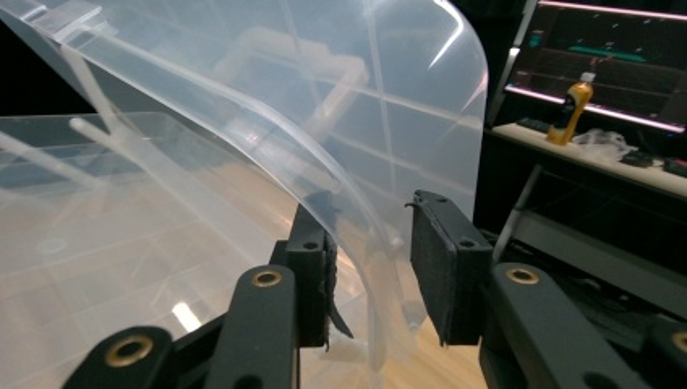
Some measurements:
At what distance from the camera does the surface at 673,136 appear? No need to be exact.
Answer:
1.20 metres
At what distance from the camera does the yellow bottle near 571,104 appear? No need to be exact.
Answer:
1.09 metres
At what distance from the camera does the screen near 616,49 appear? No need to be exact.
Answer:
1.21 metres
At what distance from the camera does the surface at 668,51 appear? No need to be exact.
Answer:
1.14 metres
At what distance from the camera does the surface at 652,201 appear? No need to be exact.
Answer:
0.85 metres
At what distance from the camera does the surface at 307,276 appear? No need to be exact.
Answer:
0.08 metres
